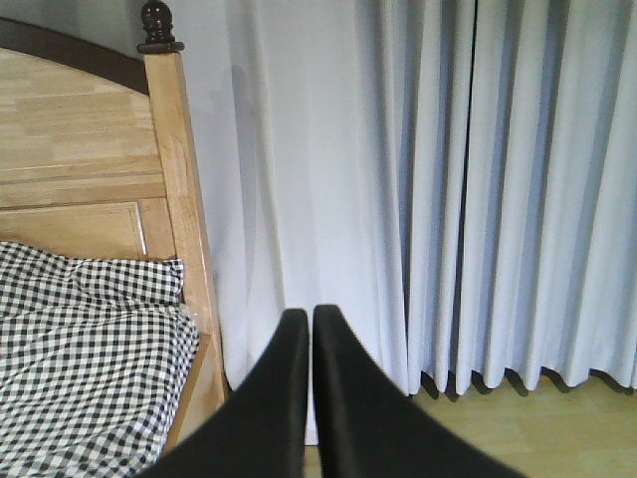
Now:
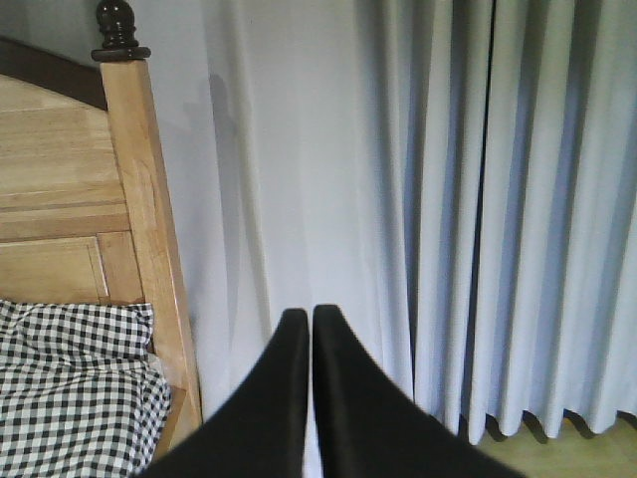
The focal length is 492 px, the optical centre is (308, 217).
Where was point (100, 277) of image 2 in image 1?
[139, 236]
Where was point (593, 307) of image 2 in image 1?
[567, 275]
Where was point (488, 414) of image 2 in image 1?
[473, 371]
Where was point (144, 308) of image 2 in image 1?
[176, 263]
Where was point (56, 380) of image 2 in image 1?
[107, 317]
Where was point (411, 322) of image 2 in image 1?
[405, 286]
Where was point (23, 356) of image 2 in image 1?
[78, 298]
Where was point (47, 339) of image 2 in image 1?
[96, 286]
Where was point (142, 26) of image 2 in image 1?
[178, 24]
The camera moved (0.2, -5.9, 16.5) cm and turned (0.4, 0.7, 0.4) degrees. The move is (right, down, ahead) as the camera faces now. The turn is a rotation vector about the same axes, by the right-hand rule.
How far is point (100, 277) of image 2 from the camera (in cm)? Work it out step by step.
Match in image 1: (139, 236)
Lens distortion: small
Without the rotation = (139, 236) rotated by (-0.4, -0.7, -0.4) degrees = (132, 241)
Parallax in y = 241 − 277 = -36 px
Pixels from centre = 241 − 217 = 24 px
Depth = (focal length × move down − pixels from centre × move ahead) / parallax = (492 × (-5.9) − 24 × 16.5) / (-36) = (-2902.8 − 396) / (-36) = -3298.8 / (-36) = 91.6 cm
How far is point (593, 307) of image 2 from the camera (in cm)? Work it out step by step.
Match in image 1: (567, 275)
Lens distortion: small
Without the rotation = (567, 275) rotated by (-0.4, -0.7, -0.4) degrees = (560, 276)
Parallax in x = 560 − 593 = -33 px
Pixels from centre = 560 − 308 = 252 px
Depth = (focal length × move right − pixels from centre × move ahead) / parallax = (492 × 0.2 − 252 × 16.5) / (-33) = (98.4 − 4158) / (-33) = -4059.6 / (-33) = 123.0 cm
